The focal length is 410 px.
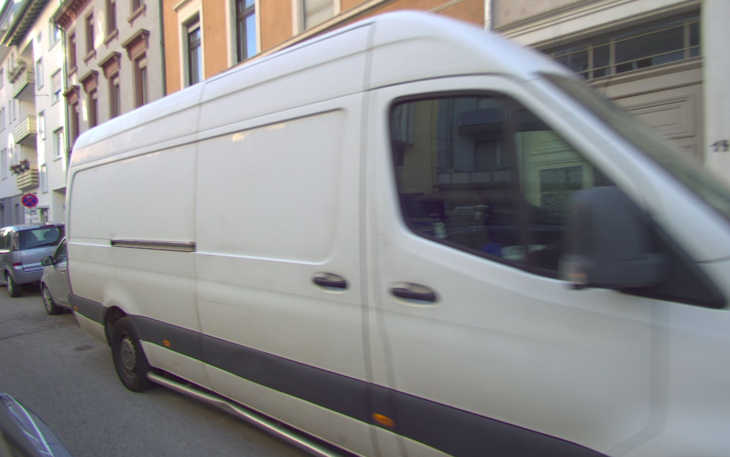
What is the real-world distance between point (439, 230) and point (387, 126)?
0.52 meters

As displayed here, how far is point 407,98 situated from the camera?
1.73m

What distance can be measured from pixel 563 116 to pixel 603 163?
0.77 ft

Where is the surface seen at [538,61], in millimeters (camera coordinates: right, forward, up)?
(638, 1502, 596)

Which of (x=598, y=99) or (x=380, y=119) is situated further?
(x=380, y=119)

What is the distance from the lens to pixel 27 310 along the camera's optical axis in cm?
775

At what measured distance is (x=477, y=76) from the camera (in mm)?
1562

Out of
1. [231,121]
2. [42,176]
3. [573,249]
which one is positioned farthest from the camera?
[42,176]

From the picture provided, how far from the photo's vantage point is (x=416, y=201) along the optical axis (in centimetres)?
181

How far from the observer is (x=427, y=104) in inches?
69.9

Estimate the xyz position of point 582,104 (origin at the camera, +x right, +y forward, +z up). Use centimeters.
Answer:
(72, 136, 40)

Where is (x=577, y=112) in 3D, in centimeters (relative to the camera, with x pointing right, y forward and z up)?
(71, 137, 38)

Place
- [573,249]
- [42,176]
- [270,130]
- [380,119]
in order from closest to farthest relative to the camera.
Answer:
[573,249], [380,119], [270,130], [42,176]

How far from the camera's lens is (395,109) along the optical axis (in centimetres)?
182

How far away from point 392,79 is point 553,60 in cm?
59

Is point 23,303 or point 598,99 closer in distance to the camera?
point 598,99

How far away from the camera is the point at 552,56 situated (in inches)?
57.5

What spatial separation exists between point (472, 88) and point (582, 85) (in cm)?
41

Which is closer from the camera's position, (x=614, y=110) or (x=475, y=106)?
(x=614, y=110)

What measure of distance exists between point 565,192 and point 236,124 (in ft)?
5.66

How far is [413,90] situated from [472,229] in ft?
2.11

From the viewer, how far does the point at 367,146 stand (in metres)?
1.95

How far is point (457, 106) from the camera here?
65.0 inches
